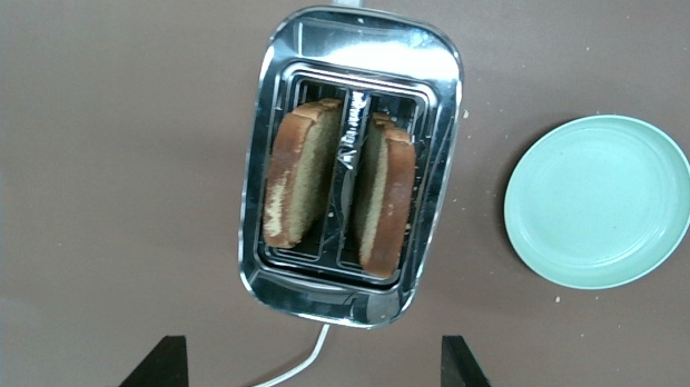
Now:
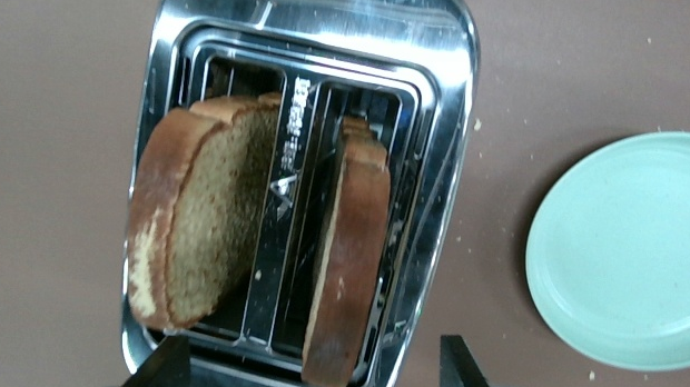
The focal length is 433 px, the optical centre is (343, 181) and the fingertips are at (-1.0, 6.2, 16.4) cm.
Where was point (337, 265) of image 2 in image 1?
[388, 197]
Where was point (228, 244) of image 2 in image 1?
[309, 197]
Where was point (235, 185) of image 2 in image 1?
[315, 159]
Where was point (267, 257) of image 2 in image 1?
[336, 203]
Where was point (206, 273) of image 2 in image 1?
[300, 213]
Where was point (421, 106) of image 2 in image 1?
[429, 105]
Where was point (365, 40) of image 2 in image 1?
[394, 67]
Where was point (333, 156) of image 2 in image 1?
[367, 139]
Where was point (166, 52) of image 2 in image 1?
[271, 78]
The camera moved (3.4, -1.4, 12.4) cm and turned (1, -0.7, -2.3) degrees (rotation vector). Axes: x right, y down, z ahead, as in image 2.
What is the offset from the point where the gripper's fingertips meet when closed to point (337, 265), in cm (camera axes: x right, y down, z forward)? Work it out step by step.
Match in image 1: (388, 197)
Lens distortion: small
With the camera's turn undone = (388, 197) rotated by (-1, 0.7, 2.3) degrees = (393, 207)
Disparity in y = 207 - 265 = -58 px
Pixels from centre = 207 - 181 = 26 px
Depth = (focal length * move down - pixels from centre * move ahead) / disparity = (433 * (-1.4) - 26 * 12.4) / (-58) = (-606.2 - 322.4) / (-58) = -928.6 / (-58) = 16.0 cm
Right of the camera = (x - centre x) * depth / focal length = (337 - 343) * 16.0 / 433 = -0.2 cm
Down from the camera = (y - centre y) * depth / focal length = (265 - 181) * 16.0 / 433 = 3.1 cm
Offset = (right, down, depth) - fingertips = (-0.2, 3.1, 16.0) - (-1.0, 6.2, 16.4) = (0.8, -3.1, -0.4) cm
Between the fingers? no
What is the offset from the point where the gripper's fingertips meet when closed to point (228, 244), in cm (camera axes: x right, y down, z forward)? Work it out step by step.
Match in image 1: (309, 197)
Lens distortion: small
With the camera's turn undone = (309, 197) rotated by (-1, 0.7, 2.3) degrees = (314, 203)
Disparity in x = 314 - 228 = 86 px
Pixels from centre = 314 - 343 = -29 px
Depth = (focal length * move right - pixels from centre * move ahead) / disparity = (433 * 3.4 - (-29) * 12.4) / 86 = (1472.2 - (-359.6)) / 86 = 1831.8 / 86 = 21.3 cm
Right of the camera = (x - centre x) * depth / focal length = (228 - 343) * 21.3 / 433 = -5.7 cm
Down from the camera = (y - centre y) * depth / focal length = (244 - 181) * 21.3 / 433 = 3.1 cm
Offset = (right, down, depth) - fingertips = (-5.7, 3.1, 21.3) - (-1.0, 6.2, 16.4) = (-4.7, -3.1, 4.9) cm
Between the fingers? no
